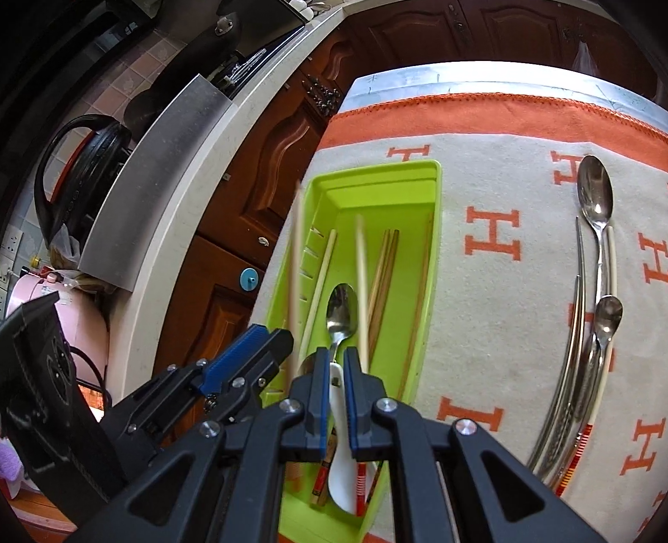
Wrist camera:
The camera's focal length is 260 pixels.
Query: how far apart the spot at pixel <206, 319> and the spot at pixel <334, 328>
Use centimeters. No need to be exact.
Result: around 24cm
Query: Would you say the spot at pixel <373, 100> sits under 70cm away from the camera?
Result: yes
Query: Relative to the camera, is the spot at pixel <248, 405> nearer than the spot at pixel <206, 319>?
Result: yes
